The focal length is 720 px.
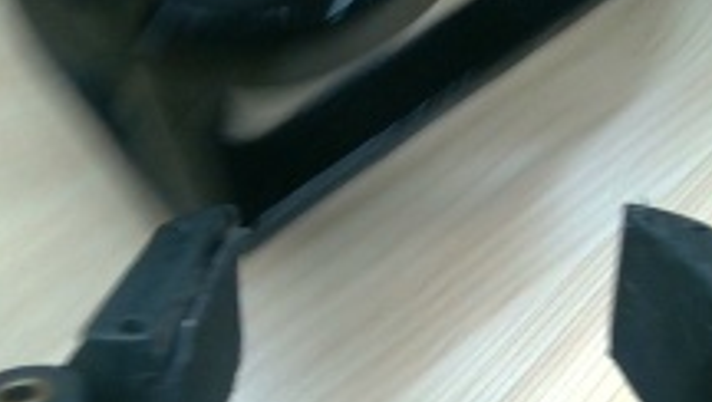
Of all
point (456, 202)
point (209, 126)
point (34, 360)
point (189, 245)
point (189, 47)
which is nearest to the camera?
point (189, 245)

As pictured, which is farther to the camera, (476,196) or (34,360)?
(476,196)

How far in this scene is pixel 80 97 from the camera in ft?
0.812

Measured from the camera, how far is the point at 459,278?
0.228 m

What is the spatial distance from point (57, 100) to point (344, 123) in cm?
10.4

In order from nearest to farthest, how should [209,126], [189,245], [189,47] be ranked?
1. [189,245]
2. [189,47]
3. [209,126]

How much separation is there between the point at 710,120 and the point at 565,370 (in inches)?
4.46

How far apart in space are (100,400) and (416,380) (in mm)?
153

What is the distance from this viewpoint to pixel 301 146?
0.772 ft

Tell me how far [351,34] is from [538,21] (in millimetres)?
141

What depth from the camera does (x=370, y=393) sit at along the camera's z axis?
21.0 cm

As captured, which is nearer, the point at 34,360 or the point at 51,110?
the point at 34,360

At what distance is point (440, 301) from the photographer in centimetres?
22.4

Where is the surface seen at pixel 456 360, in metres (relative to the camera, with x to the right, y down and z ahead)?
(0.030, 0.048, 0.216)

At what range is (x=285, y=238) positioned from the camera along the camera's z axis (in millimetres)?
233

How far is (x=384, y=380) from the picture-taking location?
0.212 meters

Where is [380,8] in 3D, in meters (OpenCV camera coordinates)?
(0.005, -0.039, 0.148)

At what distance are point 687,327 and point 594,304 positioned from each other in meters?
0.149

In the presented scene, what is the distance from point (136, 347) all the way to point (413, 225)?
172 mm

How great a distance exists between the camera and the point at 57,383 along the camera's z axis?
0.225ft

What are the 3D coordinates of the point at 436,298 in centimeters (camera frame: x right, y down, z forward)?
(2.5, 3.1, 22.5)

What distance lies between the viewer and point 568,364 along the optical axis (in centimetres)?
21.6

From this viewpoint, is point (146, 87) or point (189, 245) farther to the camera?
point (146, 87)
